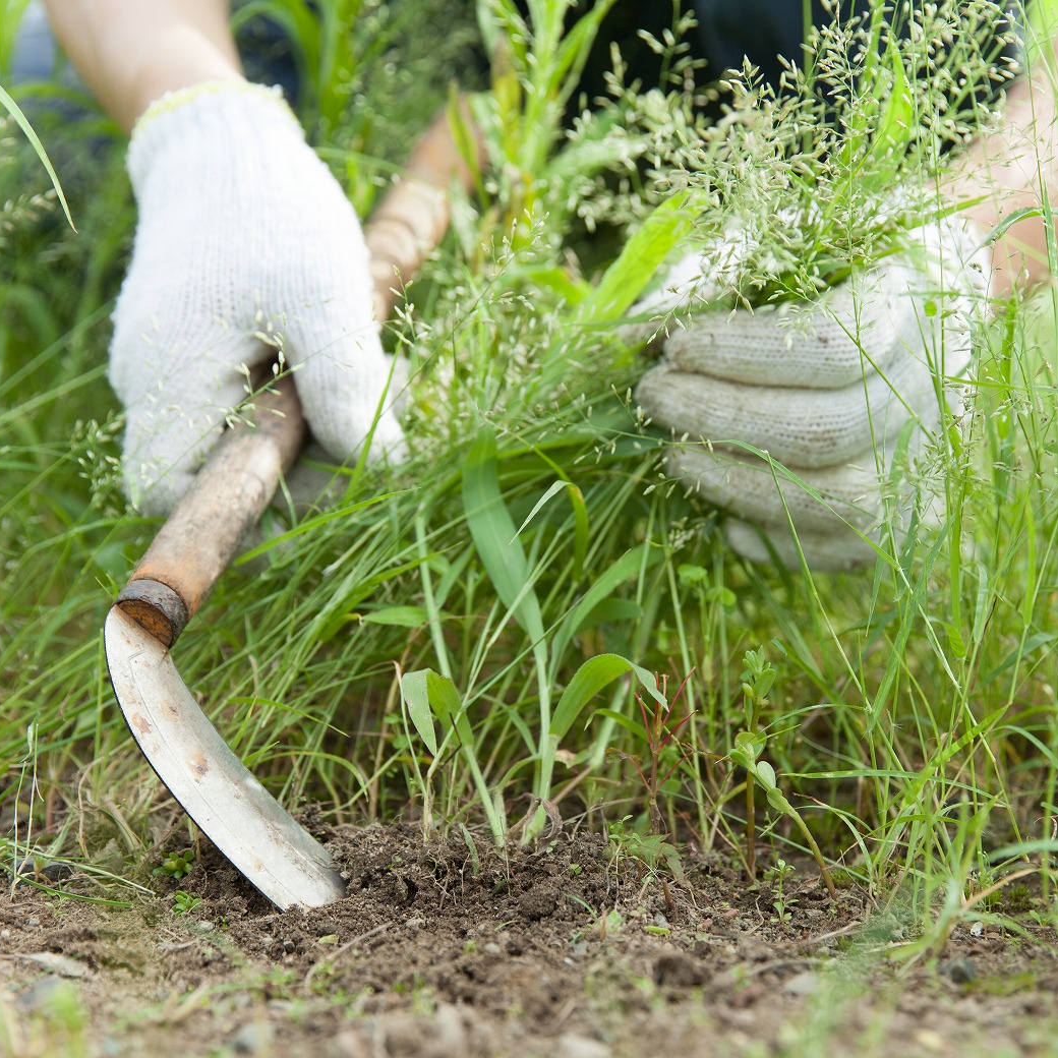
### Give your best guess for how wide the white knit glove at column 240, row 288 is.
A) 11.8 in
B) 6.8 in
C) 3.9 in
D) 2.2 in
C

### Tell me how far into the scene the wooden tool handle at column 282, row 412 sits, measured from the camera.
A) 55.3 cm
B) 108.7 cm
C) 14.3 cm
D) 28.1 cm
A

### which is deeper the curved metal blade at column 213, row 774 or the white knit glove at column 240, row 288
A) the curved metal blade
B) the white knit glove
B

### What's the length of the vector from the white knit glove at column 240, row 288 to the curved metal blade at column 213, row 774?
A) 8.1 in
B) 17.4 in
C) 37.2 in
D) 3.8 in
A

